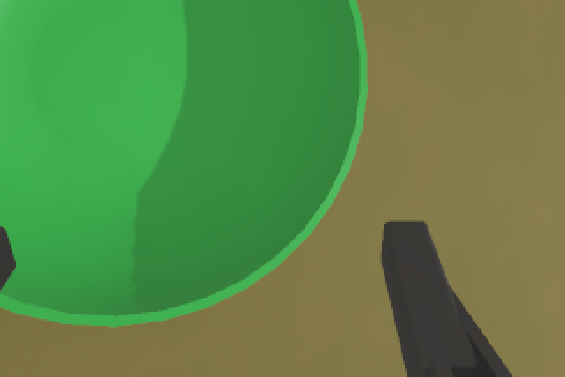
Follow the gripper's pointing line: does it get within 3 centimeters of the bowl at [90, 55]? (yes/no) No
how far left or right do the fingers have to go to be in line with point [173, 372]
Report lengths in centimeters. 2.8 centimeters to the left
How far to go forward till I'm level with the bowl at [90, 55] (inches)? 4.4 inches
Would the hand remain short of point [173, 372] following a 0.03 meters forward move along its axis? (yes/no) Yes
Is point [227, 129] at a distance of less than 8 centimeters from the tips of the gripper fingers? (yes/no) No
